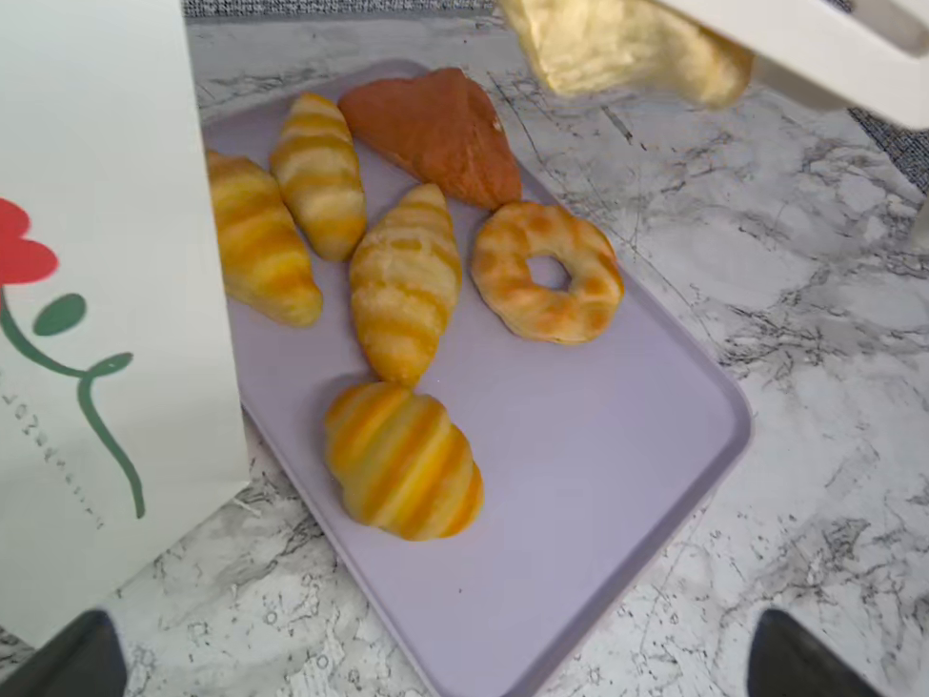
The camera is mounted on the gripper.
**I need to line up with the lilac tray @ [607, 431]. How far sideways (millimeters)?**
Right: 114mm.

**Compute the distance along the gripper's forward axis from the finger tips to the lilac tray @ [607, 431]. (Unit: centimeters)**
Around 25.3cm.

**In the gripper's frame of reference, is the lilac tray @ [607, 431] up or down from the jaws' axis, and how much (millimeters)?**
Down: 168mm.

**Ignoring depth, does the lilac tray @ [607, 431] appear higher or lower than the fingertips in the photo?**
Higher.

